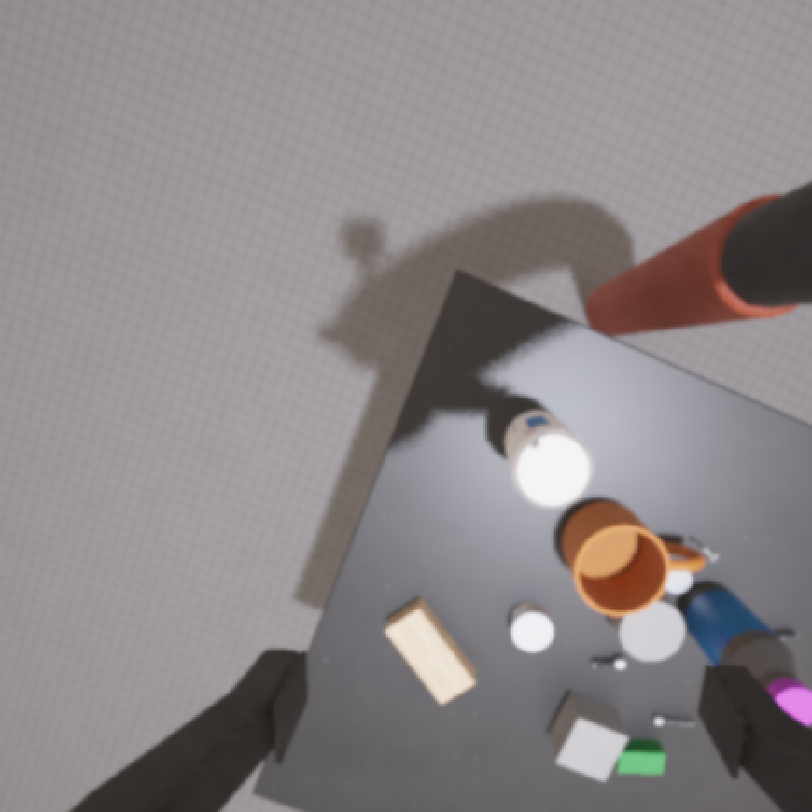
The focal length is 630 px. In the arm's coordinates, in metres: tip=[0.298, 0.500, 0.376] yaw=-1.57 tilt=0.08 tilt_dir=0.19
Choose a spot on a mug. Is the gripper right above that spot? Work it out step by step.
Mug: at (620, 559)
Spot straight below the gripper: (490, 445)
Error right in the picture ≈ 0.119 m
Error up in the picture ≈ -0.096 m
Picture right, in the arm's axes = (cos(yaw), sin(yaw)) = (cos(-1.57), sin(-1.57)) = (0.001, -1.000)
Picture up, in the arm's axes = (-sin(yaw), cos(yaw)) = (1.000, 0.001)
Move = error right × picture right + error up × picture up = 0.119 × (0.001, -1.000) + (-0.096) × (1.000, 0.001) = (-0.096, -0.119) m
Target = tip + move = (0.298, 0.500) + (-0.096, -0.119) = (0.202, 0.381) m
Distance to move = √((-0.096)² + (-0.119)²) = 0.153 m
Lined up (within 0.02 m)? 0.153 ≥ 0.02, so no
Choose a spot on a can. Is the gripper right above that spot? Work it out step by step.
Can: at (547, 460)
Spot straight below the gripper: (490, 445)
Error right in the picture ≈ 0.035 m
Error up in the picture ≈ 0.011 m (as if seen from straight overhead; perspective puts the point's pixel below the landing spot)
Picture right, in the arm's axes = (cos(yaw), sin(yaw)) = (cos(-1.57), sin(-1.57)) = (0.001, -1.000)
Picture up, in the arm's axes = (-sin(yaw), cos(yaw)) = (1.000, 0.001)
Move = error right × picture right + error up × picture up = 0.035 × (0.001, -1.000) + 0.011 × (1.000, 0.001) = (0.011, -0.035) m
Target = tip + move = (0.298, 0.500) + (0.011, -0.035) = (0.309, 0.465) m
Distance to move = √(0.011² + (-0.035)²) = 0.037 m
Lined up (within 0.02 m)? 0.037 ≥ 0.02, so no
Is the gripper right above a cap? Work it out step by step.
Cap: at (531, 626)
Spot straight below the gripper: (490, 445)
Error right in the picture ≈ 0.042 m
Error up in the picture ≈ -0.152 m
Picture right, in the arm's axes = (cos(yaw), sin(yaw)) = (cos(-1.57), sin(-1.57)) = (0.001, -1.000)
Picture up, in the arm's axes = (-sin(yaw), cos(yaw)) = (1.000, 0.001)
Move = error right × picture right + error up × picture up = 0.042 × (0.001, -1.000) + (-0.152) × (1.000, 0.001) = (-0.152, -0.042) m
Target = tip + move = (0.298, 0.500) + (-0.152, -0.042) = (0.146, 0.458) m
Distance to move = √((-0.152)² + (-0.042)²) = 0.158 m
Lined up (within 0.02 m)? 0.158 ≥ 0.02, so no
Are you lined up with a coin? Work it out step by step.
Coin: at (678, 583)
Spot straight below the gripper: (490, 445)
Error right in the picture ≈ 0.173 m
Error up in the picture ≈ -0.117 m
Picture right, in the arm's axes = (cos(yaw), sin(yaw)) = (cos(-1.57), sin(-1.57)) = (0.001, -1.000)
Picture up, in the arm's axes = (-sin(yaw), cos(yaw)) = (1.000, 0.001)
Move = error right × picture right + error up × picture up = 0.173 × (0.001, -1.000) + (-0.117) × (1.000, 0.001) = (-0.117, -0.173) m
Target = tip + move = (0.298, 0.500) + (-0.117, -0.173) = (0.181, 0.327) m
Distance to move = √((-0.117)² + (-0.173)²) = 0.209 m
Lined up (within 0.02 m)? 0.209 ≥ 0.02, so no
